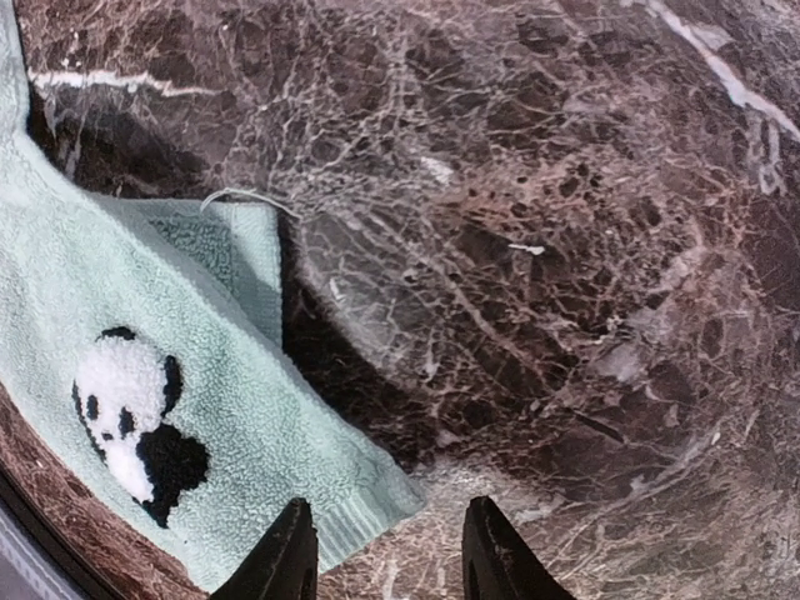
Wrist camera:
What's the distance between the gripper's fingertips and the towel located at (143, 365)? 3.1 in away.
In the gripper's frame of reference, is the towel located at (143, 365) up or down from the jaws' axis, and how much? You'd move 1.0 in up.
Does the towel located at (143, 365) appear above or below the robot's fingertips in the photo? The towel located at (143, 365) appears above the robot's fingertips in the photo.
